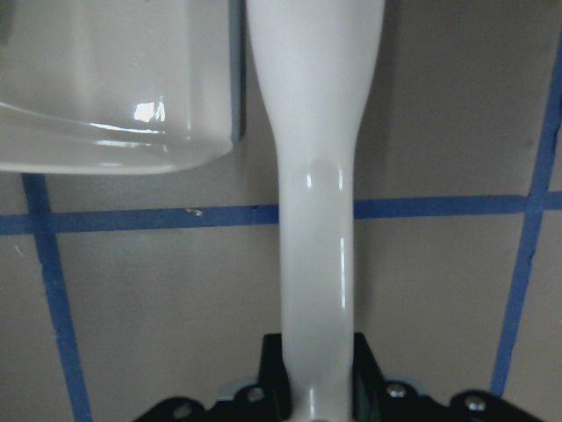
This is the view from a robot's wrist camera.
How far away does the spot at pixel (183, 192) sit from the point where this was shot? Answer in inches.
That's 7.5 inches.
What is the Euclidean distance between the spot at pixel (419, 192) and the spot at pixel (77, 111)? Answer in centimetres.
Somewhere around 15.9 centimetres.
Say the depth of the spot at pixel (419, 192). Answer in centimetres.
That's 19.9 centimetres.
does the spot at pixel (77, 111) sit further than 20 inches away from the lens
Nope
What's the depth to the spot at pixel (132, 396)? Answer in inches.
Close to 8.9 inches.
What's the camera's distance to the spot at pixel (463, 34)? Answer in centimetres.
Around 17.7 centimetres.
